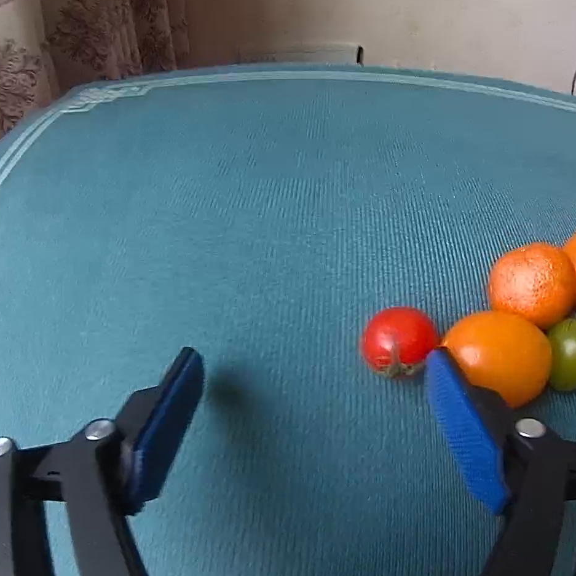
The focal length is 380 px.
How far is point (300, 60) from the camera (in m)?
1.179
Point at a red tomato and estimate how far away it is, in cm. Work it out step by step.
Pixel: (398, 341)
Opposite edges: (361, 344), (437, 333)
Size in the image = √((437 − 361)² + (344 − 333)²) = 77 px
True size ≈ 2.7 cm
Distance from the camera = focal length × true size / size in the image = 380 × 2.7 / 77 = 13.3 cm
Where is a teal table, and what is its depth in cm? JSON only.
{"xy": [255, 223], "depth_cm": 18.1}
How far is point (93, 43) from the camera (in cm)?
44.7
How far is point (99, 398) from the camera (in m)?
0.119
